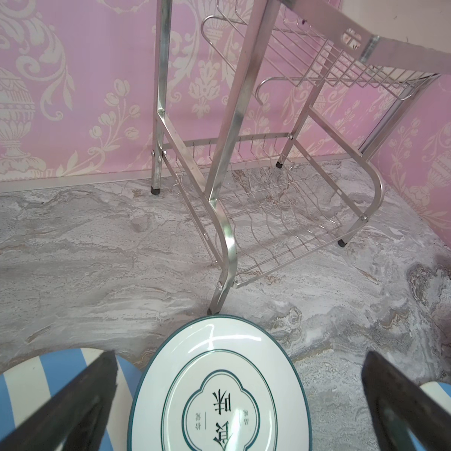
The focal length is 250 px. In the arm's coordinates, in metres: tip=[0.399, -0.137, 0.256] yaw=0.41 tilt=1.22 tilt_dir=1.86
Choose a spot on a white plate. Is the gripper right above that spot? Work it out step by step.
White plate: at (220, 393)
Where the gripper would land: (168, 430)
Error right in the picture ≈ 0.056 m
Error up in the picture ≈ 0.034 m
Picture right, in the arm's axes = (cos(yaw), sin(yaw)) = (cos(0.41), sin(0.41)) = (0.917, 0.399)
Picture up, in the arm's axes = (-sin(yaw), cos(yaw)) = (-0.399, 0.917)
Move = error right · picture right + error up · picture up = 0.056 · (0.917, 0.399) + 0.034 · (-0.399, 0.917) = (0.038, 0.054) m
New position = tip + move = (0.399, -0.137) + (0.038, 0.054) = (0.437, -0.083) m
Distance to move = √(0.038² + 0.054²) = 0.066 m
Lined up (within 0.02 m)? 0.066 ≥ 0.02, so no
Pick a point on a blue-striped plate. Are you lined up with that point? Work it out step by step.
Blue-striped plate: at (7, 400)
Where the gripper would land: (168, 430)
Error right in the picture ≈ -0.152 m
Error up in the picture ≈ 0.020 m
Picture right, in the arm's axes = (cos(yaw), sin(yaw)) = (cos(0.41), sin(0.41)) = (0.917, 0.399)
Picture up, in the arm's axes = (-sin(yaw), cos(yaw)) = (-0.399, 0.917)
Move = error right · picture right + error up · picture up = -0.152 · (0.917, 0.399) + 0.020 · (-0.399, 0.917) = (-0.147, -0.042) m
New position = tip + move = (0.399, -0.137) + (-0.147, -0.042) = (0.252, -0.179) m
Distance to move = √((-0.147)² + (-0.042)²) = 0.153 m
Lined up (within 0.02 m)? 0.153 ≥ 0.02, so no
